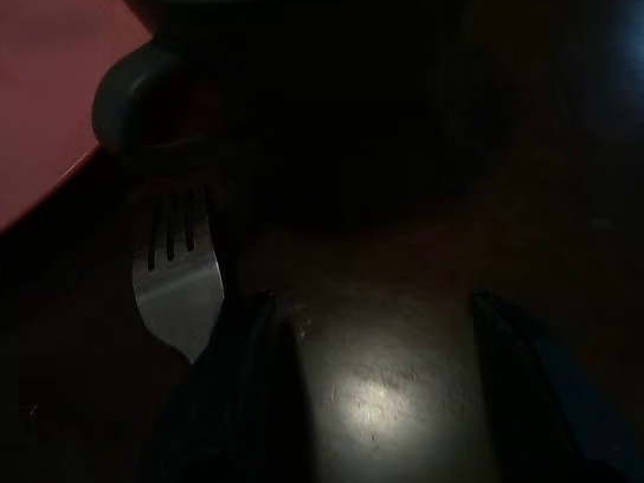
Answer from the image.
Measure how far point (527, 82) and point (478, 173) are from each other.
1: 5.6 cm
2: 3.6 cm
2

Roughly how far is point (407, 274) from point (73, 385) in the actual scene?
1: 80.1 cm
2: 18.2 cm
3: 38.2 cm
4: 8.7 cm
4

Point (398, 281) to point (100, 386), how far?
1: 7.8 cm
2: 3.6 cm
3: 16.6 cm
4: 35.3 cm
1

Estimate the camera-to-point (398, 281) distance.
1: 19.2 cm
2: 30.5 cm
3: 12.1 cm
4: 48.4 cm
3

